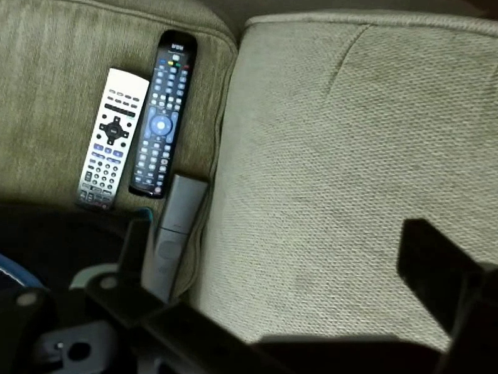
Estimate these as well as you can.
### Would cropping away the right half of this picture keep the black remote at (167, 92) in view?
Yes

### To put the silver-faced Panasonic remote at (123, 102) at the image centre by turning the camera, should the camera turn left or right?
Left

### Which way should a virtual pan shift the view, right or left, so that the black remote at (167, 92) drifts toward the centre?
Left

